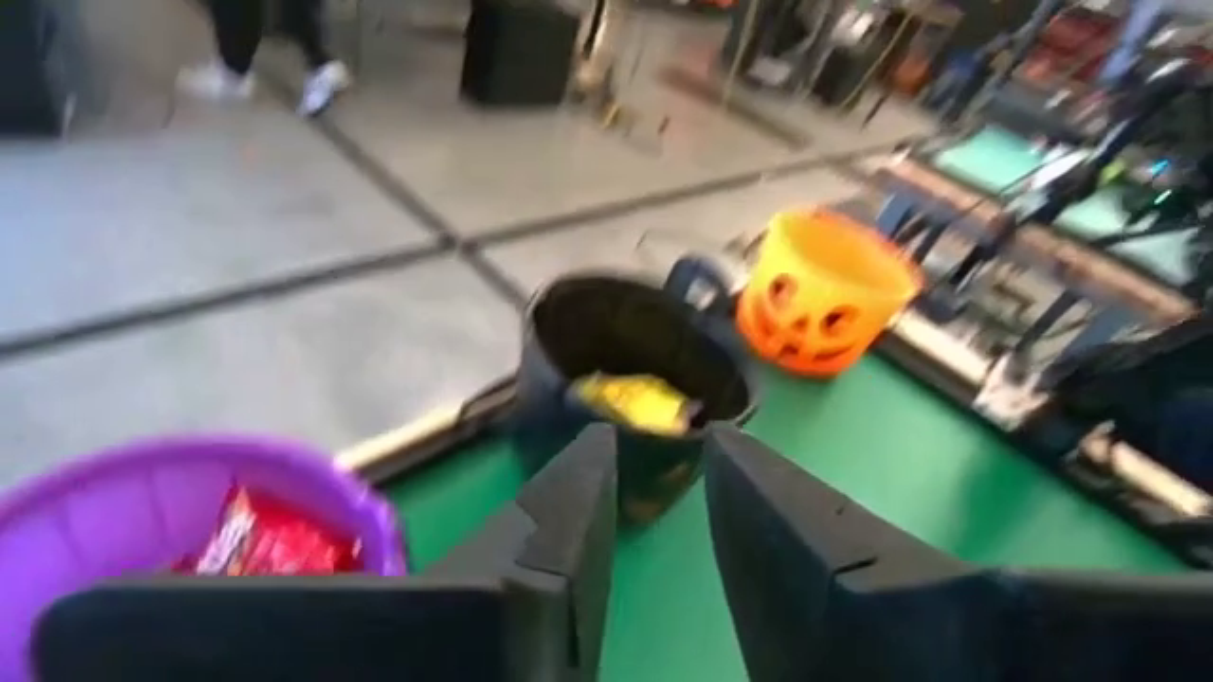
Question: To put the purple bucket near 107,520 where the orange bucket near 823,334 is, should it go right or left in the photo?
(1) left (2) right
Answer: (2)

Question: In the frame, which way do you look from the orange bucket near 823,334 to find the purple bucket near 107,520: down or up?
(1) up (2) down
Answer: (2)

Question: Is the orange bucket near 823,334 narrow enough to fit between fingers with a 7 centimeters opening?
(1) Yes (2) No
Answer: (2)

Question: in the image, relative to the orange bucket near 823,334, is the red candy packet left or right?
(1) left (2) right
Answer: (1)

Question: Toward the orange bucket near 823,334: does the purple bucket near 107,520 go closer to the camera or farther from the camera?
(1) farther (2) closer
Answer: (1)

Question: With the orange bucket near 823,334 as the reference, is the red candy packet down or up on screen?
(1) down (2) up
Answer: (1)

Question: In comparison to the red candy packet, how is the orange bucket near 823,334 placed relative to the camera: farther or closer?
(1) farther (2) closer
Answer: (1)

